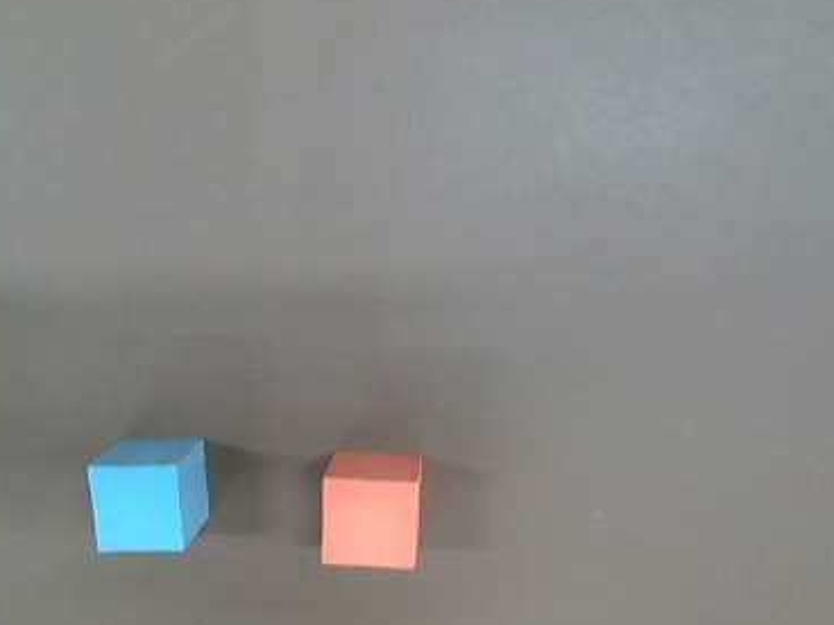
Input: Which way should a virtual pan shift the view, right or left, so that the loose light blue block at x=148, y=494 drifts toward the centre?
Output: left
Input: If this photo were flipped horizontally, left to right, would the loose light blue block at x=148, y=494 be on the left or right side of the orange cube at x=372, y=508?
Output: right
